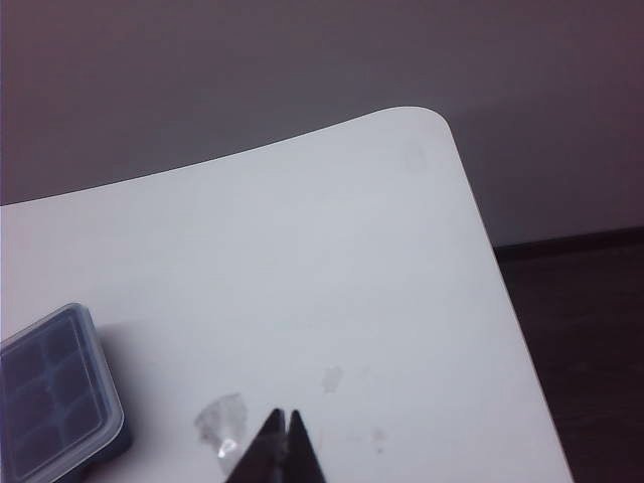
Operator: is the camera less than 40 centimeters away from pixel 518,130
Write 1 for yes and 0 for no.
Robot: 0
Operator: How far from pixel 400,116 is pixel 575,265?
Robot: about 83 centimeters
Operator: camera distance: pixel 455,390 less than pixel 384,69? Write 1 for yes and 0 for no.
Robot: 1
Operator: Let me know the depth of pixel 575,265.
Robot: about 107 centimeters
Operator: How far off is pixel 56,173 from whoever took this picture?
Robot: about 89 centimeters
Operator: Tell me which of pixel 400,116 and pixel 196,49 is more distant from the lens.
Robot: pixel 196,49
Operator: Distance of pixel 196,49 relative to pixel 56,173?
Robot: about 41 centimeters
